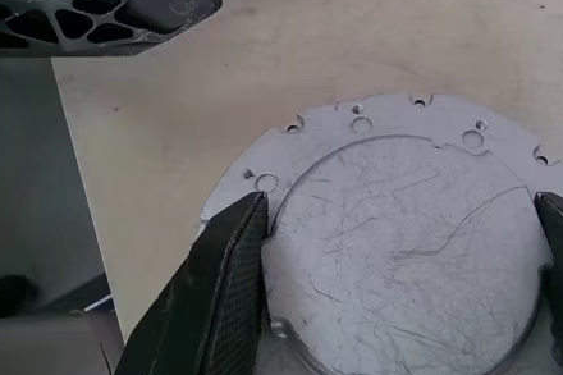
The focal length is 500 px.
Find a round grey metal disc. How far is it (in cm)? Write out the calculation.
Pixel: (406, 251)
Endpoints: (294, 123), (518, 346)
Span in the image = √((518 − 294)² + (346 − 123)²) = 316 px
Actual span ≈ 6.4 cm
Depth = focal length × actual span / span in the image = 500 × 6.4 / 316 = 10.1 cm
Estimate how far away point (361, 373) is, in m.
0.084
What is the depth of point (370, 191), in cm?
10.2
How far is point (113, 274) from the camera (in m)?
0.155
